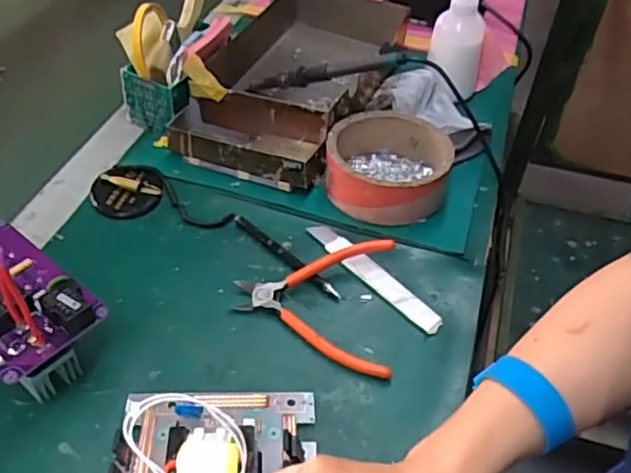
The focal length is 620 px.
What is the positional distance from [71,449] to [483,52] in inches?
24.40

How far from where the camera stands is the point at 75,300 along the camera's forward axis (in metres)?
0.42

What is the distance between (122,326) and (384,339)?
0.22 m

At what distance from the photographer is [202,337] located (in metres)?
0.51

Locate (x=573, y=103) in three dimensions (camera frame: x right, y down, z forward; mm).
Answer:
(492, -251, 1207)

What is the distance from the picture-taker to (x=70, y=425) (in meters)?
0.44

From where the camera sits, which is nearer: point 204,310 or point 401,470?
point 401,470

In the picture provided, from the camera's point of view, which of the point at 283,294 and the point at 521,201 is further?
the point at 521,201

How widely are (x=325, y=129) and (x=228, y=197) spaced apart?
0.390ft

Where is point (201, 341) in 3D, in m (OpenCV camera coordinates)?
(-0.094, 0.087, 0.503)

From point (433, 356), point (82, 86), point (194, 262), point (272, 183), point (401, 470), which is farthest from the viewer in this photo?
point (82, 86)

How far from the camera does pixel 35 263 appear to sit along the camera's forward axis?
0.46 m

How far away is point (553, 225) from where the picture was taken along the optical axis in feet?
4.82

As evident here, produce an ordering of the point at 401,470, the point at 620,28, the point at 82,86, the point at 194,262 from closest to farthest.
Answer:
the point at 401,470, the point at 194,262, the point at 82,86, the point at 620,28

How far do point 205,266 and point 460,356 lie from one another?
0.784 ft

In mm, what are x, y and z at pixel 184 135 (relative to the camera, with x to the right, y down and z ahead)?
(-136, -103, 637)

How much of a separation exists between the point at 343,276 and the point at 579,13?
841mm

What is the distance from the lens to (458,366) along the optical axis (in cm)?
50.2

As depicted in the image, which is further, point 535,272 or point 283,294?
point 535,272

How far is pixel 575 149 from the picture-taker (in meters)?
1.35

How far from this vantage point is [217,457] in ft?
1.26

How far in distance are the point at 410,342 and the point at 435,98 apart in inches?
13.31

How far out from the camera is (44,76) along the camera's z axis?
30.49 inches
